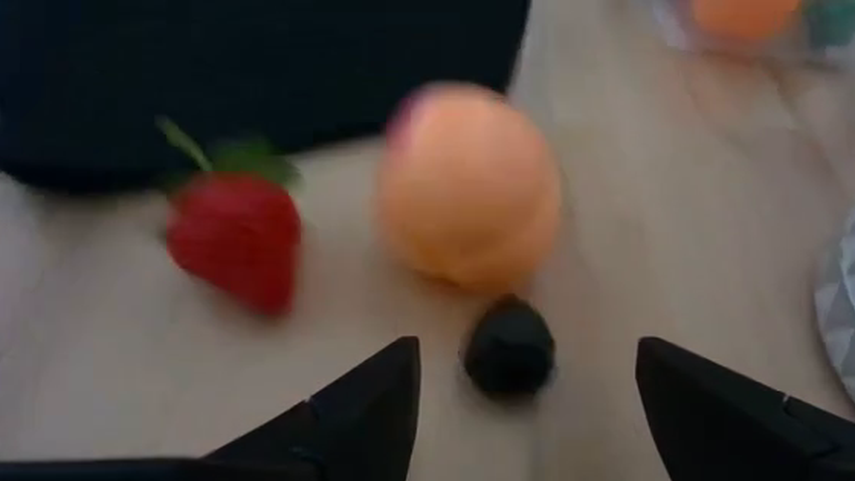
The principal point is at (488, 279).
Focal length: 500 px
### Vector, fingertips to the pale peach-coloured ball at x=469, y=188, camera axes x forward, y left, z up, cm.
(0.5, 1.4, 4.0)

